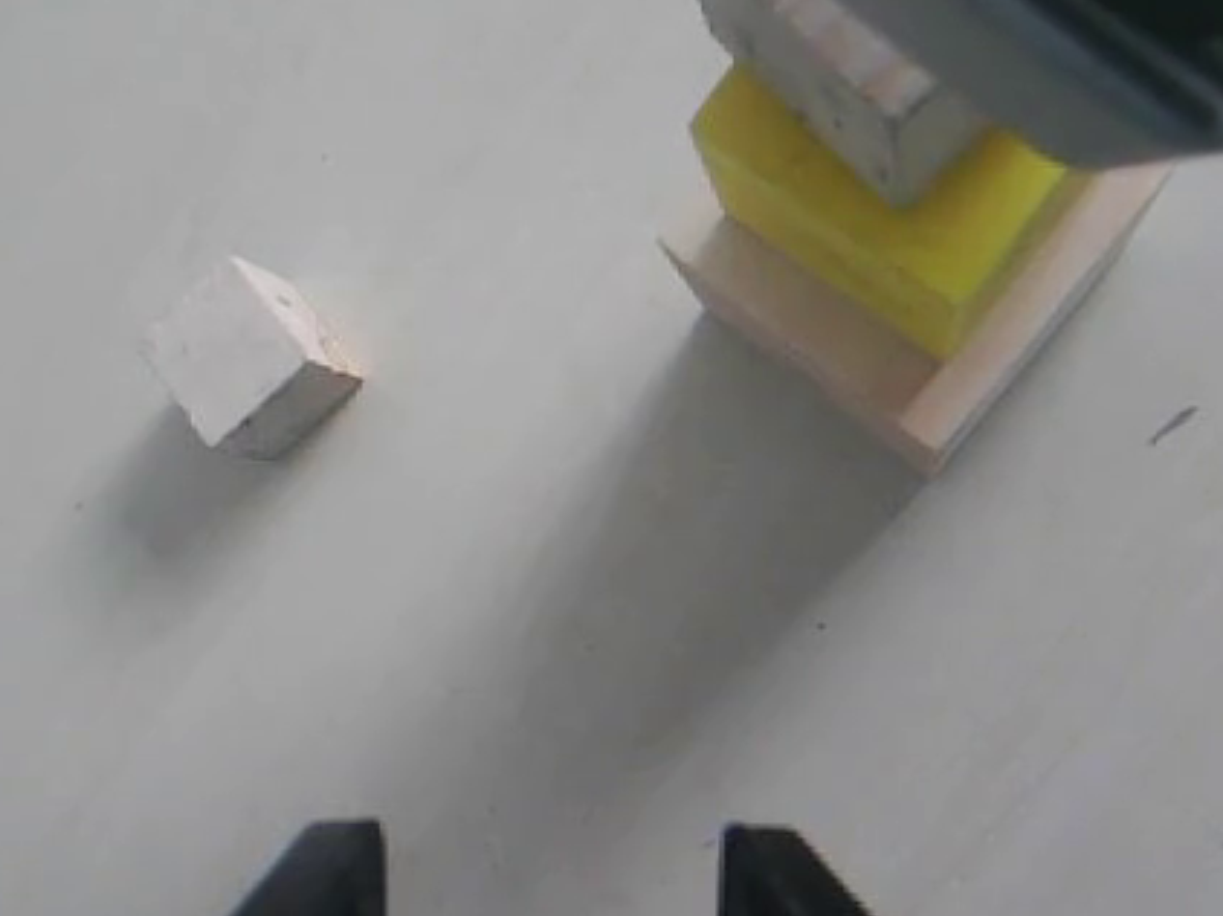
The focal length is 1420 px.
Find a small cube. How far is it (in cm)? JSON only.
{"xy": [247, 360], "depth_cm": 39.3}
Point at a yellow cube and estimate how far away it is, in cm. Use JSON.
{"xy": [937, 259], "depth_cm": 25.1}
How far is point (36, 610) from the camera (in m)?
0.454
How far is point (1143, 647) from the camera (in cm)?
37.1
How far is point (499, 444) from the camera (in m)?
0.417
